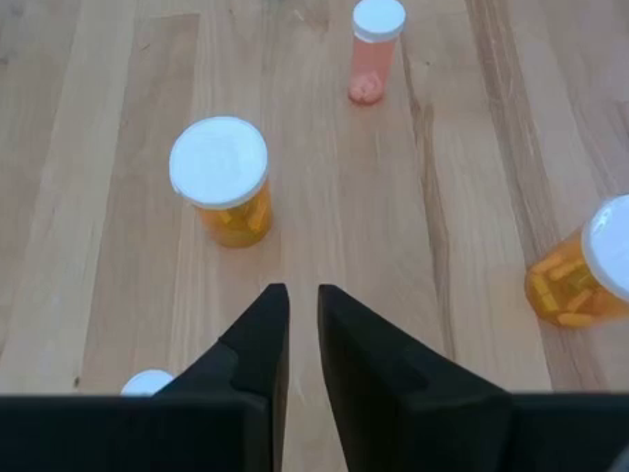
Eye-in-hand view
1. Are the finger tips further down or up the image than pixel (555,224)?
down
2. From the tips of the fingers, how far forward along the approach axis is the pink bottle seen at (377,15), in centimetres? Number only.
15
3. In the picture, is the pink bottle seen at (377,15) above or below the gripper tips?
above
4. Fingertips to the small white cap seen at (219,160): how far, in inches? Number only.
4
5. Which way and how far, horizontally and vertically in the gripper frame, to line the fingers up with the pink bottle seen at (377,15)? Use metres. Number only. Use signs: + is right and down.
(0.05, -0.08)
